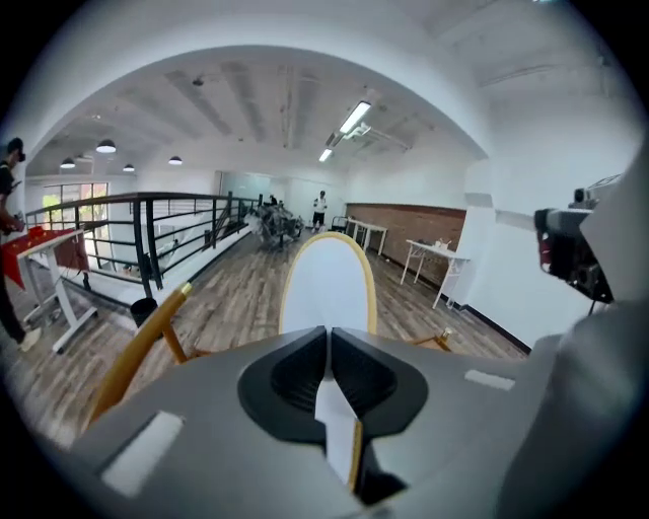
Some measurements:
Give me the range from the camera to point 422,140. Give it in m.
roughly 2.48 metres

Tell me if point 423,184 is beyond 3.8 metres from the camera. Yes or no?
no

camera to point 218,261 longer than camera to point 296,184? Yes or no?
no

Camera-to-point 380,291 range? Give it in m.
roughly 2.10 metres

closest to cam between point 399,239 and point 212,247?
point 212,247

